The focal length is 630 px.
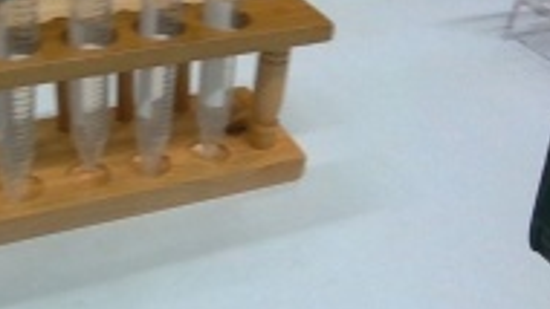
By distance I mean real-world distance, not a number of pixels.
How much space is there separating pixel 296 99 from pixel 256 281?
5.70 inches

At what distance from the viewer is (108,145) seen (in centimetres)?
29.7

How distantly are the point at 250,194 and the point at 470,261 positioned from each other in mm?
100

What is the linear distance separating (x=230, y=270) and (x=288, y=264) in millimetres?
25

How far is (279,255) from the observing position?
0.280m

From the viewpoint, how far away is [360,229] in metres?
0.301

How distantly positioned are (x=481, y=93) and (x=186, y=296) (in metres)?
0.248

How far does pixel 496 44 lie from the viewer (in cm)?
47.7

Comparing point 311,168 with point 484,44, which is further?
point 484,44

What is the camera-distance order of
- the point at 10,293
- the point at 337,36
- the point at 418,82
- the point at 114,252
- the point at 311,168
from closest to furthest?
the point at 10,293 → the point at 114,252 → the point at 311,168 → the point at 418,82 → the point at 337,36

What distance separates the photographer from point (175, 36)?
0.249 metres

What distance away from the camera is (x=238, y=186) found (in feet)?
1.002

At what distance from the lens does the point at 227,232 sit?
285mm

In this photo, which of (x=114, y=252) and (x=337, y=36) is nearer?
(x=114, y=252)

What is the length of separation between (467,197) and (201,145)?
0.134 m

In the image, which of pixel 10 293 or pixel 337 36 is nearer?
pixel 10 293

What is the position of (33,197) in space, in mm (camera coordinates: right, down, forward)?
(-104, 19, 262)

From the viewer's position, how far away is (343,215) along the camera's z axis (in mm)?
307

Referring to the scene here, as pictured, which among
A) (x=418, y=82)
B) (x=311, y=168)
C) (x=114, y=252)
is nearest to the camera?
(x=114, y=252)

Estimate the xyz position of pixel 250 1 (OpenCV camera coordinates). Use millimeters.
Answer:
(-11, -69, 282)

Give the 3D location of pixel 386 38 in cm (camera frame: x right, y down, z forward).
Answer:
(7.7, -8.3, 46.1)

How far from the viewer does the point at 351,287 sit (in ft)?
0.894

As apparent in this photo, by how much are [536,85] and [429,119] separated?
9.5 centimetres
